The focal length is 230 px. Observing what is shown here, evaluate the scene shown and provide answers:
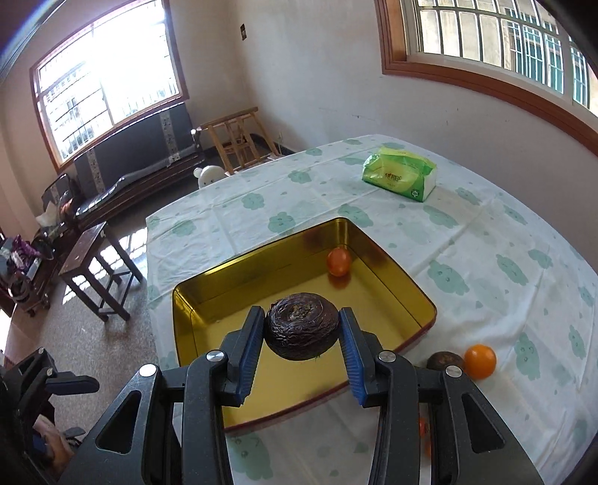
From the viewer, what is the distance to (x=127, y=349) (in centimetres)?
86.1

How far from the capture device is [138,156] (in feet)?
6.145

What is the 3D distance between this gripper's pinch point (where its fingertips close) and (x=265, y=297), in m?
0.155

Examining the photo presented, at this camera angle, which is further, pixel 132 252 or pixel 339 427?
pixel 132 252

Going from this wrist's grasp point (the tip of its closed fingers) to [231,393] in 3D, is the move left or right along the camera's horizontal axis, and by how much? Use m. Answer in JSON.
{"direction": "left", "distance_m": 0.025}

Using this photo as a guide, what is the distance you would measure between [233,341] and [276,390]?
14.3cm

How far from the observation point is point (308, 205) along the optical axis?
1.331 feet

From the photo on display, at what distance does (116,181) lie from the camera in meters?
1.841

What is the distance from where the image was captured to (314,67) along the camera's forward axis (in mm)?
1074

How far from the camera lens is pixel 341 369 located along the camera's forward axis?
0.666ft

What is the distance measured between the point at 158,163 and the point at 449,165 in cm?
233.2

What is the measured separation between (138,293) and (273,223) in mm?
1209

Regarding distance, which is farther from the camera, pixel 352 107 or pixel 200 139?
pixel 200 139

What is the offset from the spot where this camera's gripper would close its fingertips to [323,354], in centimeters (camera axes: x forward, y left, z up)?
(8.8, -2.3, -6.7)

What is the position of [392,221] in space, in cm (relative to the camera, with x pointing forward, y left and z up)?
(34.7, -14.8, 5.1)

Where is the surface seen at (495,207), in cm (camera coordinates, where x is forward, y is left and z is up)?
(34.3, -40.5, 9.5)

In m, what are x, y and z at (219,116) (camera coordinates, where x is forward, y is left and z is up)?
(2.294, 0.965, 1.647)

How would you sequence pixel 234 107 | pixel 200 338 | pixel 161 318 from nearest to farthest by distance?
pixel 200 338 → pixel 161 318 → pixel 234 107

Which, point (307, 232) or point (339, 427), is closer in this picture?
point (339, 427)

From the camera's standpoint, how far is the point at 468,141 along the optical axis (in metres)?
0.567

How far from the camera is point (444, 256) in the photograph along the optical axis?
282mm

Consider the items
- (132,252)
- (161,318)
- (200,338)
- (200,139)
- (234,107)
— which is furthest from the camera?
(234,107)

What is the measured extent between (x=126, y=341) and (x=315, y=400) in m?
1.244

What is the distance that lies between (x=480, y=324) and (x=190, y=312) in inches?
14.11

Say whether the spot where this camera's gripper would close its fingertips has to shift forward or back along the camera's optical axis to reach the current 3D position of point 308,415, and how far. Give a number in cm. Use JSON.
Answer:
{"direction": "forward", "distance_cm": 4.5}

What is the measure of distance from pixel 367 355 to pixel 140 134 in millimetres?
2751

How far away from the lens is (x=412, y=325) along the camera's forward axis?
0.221m
